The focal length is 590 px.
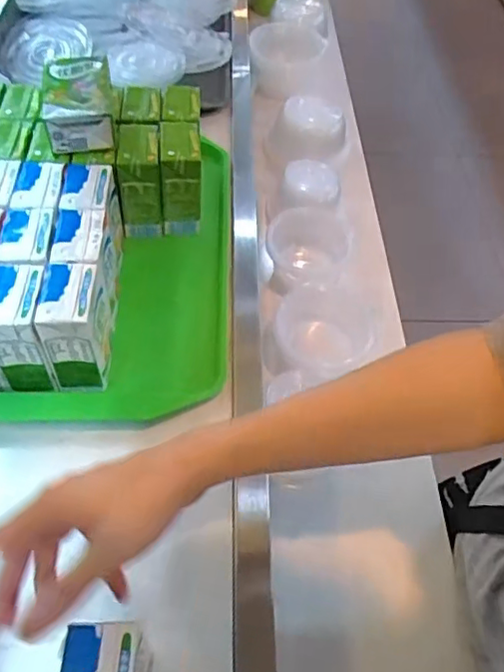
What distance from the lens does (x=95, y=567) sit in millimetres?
336

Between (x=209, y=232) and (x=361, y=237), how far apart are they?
0.868 feet

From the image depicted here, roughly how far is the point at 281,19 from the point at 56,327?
2.722ft

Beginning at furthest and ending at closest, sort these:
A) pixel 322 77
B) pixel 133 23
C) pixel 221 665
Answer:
pixel 322 77
pixel 133 23
pixel 221 665

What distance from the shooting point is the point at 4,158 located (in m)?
0.568

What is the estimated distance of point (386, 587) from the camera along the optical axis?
585 mm

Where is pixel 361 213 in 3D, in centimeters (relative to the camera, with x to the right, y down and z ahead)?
(17.2, -19.2, 91.0)

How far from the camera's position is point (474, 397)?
0.365m

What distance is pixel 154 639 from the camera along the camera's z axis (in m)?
0.436

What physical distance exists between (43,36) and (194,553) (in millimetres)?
652

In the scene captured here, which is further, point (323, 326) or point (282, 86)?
point (282, 86)

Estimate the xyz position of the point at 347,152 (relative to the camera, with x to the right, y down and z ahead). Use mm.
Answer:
(151, -289, 913)

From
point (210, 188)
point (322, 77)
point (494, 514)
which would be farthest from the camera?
point (322, 77)

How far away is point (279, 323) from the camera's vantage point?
64.5 centimetres

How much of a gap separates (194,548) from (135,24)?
0.697 m

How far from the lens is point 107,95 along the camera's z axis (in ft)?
1.965

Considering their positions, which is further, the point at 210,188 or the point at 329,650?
the point at 210,188

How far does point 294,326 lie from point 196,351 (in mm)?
141

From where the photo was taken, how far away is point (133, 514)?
0.352 meters

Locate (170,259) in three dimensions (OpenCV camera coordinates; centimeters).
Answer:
(-9.1, -8.6, 65.6)

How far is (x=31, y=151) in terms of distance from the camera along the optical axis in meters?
0.567

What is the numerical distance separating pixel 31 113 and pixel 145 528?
463 mm

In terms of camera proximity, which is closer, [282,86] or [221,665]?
[221,665]
